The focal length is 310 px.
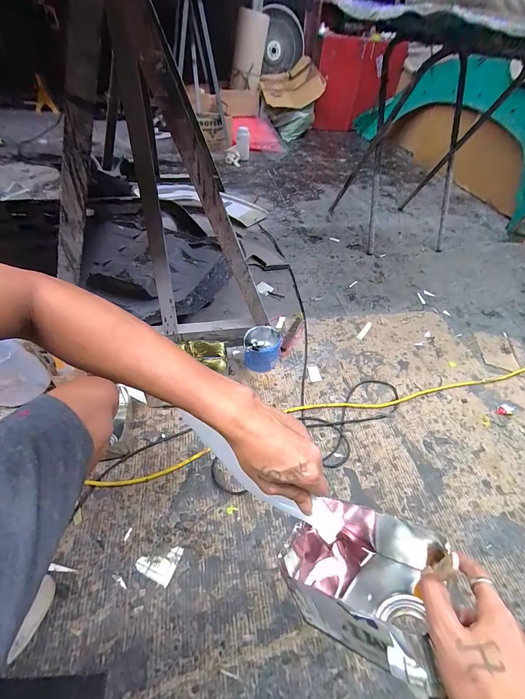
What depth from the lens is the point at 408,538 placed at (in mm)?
399

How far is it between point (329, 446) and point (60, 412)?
0.629 metres

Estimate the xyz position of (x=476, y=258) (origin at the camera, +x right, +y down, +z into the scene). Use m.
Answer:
(1.118, -0.476, 1.608)

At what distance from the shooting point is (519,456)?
86.3 cm

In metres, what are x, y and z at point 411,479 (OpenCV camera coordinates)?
(0.386, 0.336, 0.797)

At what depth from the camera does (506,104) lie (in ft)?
5.657

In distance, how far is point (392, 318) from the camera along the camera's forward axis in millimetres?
1205

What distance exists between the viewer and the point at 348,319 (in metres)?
1.178

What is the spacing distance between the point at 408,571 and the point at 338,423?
1.705 ft

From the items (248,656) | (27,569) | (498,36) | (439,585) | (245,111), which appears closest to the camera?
(439,585)

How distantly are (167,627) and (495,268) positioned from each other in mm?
1912

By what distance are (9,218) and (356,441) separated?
178.1 centimetres

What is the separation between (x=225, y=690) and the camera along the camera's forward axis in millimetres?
522

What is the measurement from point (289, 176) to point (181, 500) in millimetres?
2106

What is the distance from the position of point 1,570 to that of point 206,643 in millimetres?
386

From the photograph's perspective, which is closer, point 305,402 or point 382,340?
point 305,402

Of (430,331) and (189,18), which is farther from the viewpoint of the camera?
(189,18)

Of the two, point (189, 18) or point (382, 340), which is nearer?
point (382, 340)

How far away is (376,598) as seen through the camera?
34.6 cm

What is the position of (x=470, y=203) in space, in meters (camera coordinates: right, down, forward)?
(1.375, -0.964, 2.037)

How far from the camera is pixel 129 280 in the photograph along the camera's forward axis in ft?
3.661

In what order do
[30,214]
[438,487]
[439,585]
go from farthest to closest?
[30,214] > [438,487] > [439,585]

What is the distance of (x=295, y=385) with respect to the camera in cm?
96.1
